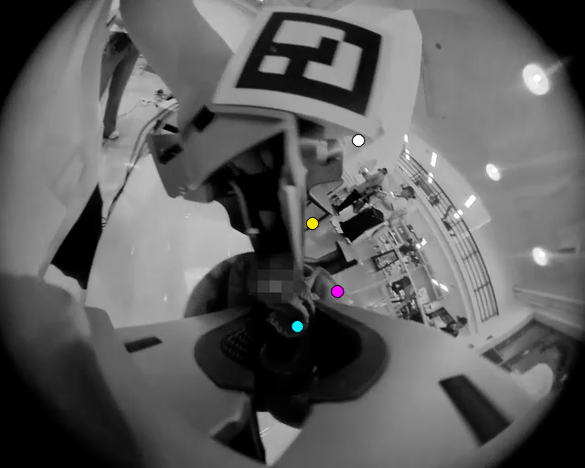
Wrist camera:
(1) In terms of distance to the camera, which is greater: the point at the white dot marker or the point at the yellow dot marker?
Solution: The point at the white dot marker is the farther one.
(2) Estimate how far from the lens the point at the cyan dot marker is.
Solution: 7 centimetres or so.
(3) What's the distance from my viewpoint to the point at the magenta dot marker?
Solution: I'd say 9 centimetres.
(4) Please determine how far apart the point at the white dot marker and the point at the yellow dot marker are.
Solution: Close to 192 centimetres.
